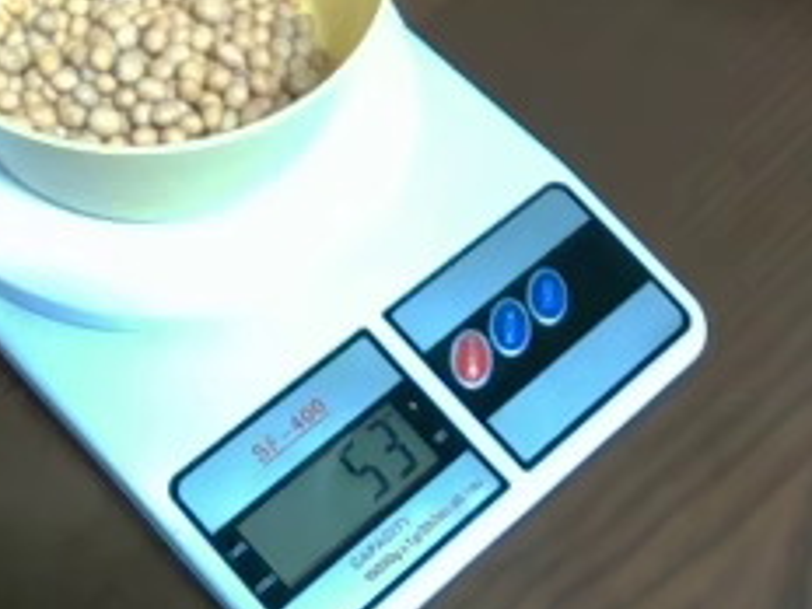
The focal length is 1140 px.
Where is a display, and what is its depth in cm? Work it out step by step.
Pixel: (369, 470)
Endpoints: (263, 556), (414, 431)
Size in pixels = √((414 − 263)² + (556 − 431)²) = 196 px
Physical size ≈ 5.0 cm
Distance = focal length × physical size ÷ size in pixels = 1140 × 5.0 ÷ 196 = 29.1 cm
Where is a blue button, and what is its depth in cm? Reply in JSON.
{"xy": [547, 288], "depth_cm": 30.1}
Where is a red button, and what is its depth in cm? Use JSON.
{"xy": [470, 348], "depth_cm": 29.4}
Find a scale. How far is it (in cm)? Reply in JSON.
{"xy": [337, 365], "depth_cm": 28.8}
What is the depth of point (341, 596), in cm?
27.0
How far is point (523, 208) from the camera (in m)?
0.309
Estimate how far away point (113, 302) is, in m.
0.279
